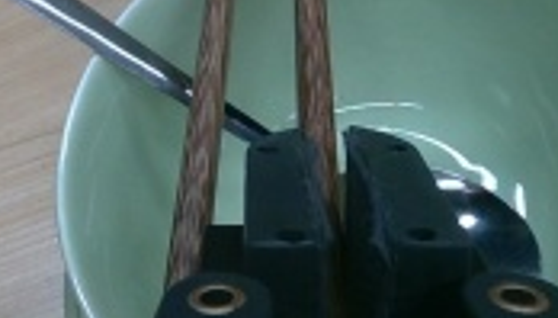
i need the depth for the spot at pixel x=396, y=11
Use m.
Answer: 0.172 m
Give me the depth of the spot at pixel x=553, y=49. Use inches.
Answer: 6.1 in
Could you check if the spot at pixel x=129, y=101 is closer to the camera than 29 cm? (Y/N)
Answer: Y
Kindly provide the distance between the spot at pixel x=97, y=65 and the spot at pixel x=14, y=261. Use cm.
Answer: 8.7 cm
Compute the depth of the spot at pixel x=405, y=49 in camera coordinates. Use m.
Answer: 0.179 m
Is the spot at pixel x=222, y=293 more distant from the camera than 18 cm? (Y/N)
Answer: N
